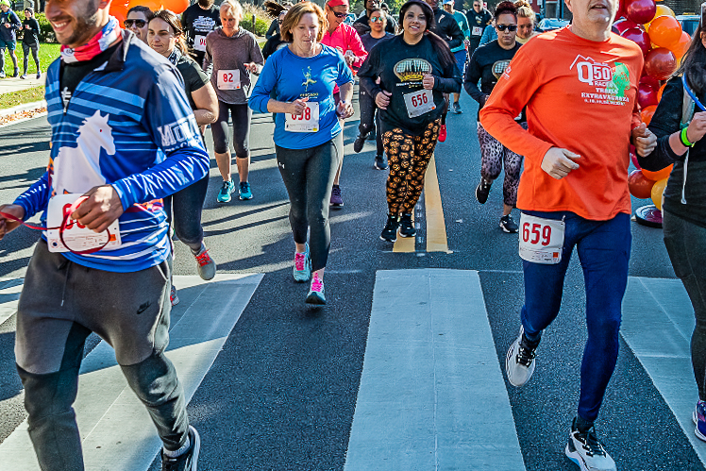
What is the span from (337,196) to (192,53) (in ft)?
8.06

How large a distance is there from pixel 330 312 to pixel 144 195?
311cm

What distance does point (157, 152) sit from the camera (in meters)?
3.43

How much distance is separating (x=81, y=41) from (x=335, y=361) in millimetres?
2636

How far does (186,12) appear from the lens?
10.7 m

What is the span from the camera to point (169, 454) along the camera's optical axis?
372 centimetres

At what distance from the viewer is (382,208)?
9611mm

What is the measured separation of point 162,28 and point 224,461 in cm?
386

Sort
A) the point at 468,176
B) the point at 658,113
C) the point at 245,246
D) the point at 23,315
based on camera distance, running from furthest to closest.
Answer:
the point at 468,176 > the point at 245,246 > the point at 658,113 > the point at 23,315

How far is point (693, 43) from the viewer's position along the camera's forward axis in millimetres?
4327

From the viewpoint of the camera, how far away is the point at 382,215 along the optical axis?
9256 millimetres

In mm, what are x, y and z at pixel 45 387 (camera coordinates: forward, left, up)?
(3294, 1072, -529)

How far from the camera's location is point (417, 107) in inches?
308

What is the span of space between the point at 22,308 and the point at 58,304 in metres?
0.13

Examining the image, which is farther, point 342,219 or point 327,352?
point 342,219

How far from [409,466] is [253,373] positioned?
55.1 inches

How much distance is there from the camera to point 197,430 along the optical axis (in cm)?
447

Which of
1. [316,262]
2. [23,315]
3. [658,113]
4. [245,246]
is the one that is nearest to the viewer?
[23,315]

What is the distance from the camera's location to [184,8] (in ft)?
28.7

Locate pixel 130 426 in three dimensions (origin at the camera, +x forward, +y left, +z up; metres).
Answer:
(4.51, 1.06, -0.91)

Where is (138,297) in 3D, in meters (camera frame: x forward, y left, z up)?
(3.41, 0.78, -0.23)

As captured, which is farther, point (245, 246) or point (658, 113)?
point (245, 246)

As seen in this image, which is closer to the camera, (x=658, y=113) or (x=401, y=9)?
(x=658, y=113)
